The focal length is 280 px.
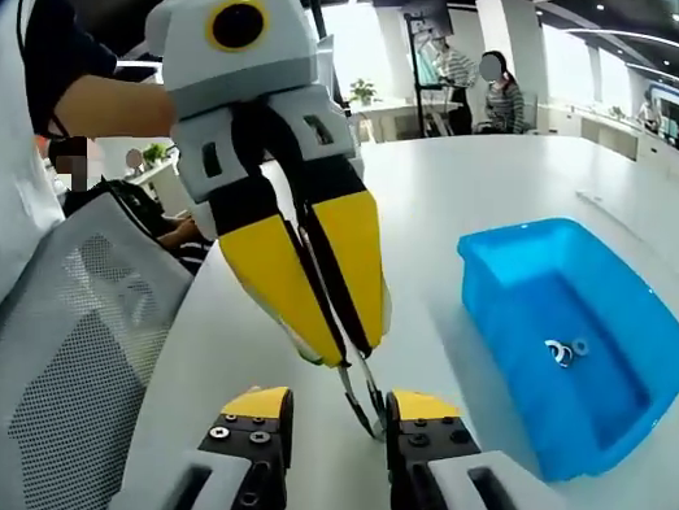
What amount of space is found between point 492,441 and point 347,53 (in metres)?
4.331

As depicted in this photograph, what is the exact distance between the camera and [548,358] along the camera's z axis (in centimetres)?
8.9

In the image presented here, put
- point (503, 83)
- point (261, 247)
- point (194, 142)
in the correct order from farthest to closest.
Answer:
point (503, 83), point (194, 142), point (261, 247)

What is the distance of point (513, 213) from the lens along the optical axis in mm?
288

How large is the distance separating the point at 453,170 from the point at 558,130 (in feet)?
10.616

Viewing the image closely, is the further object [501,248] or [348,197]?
[501,248]

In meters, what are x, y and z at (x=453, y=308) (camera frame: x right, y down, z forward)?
(0.086, 0.039, 0.191)

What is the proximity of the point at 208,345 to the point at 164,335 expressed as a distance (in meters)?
0.083

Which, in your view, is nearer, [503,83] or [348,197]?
[348,197]

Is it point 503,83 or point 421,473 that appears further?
point 503,83

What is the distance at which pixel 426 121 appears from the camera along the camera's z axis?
6.758 feet

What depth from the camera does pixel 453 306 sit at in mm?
192

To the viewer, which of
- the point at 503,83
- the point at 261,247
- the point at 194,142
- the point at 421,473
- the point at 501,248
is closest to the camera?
the point at 421,473

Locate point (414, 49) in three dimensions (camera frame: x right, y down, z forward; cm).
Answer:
(50.1, -139.7, 142.4)

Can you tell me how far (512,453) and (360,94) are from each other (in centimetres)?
324.7

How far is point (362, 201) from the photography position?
0.297 ft

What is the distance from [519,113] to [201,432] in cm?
244.7

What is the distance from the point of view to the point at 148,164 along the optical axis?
9.439 ft

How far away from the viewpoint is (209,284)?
27.9cm

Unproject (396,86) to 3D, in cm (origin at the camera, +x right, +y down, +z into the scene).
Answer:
(83.7, -252.4, 346.9)

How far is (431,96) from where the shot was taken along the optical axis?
177.6 cm

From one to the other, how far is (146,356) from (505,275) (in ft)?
1.087

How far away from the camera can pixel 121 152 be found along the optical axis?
2.979 metres
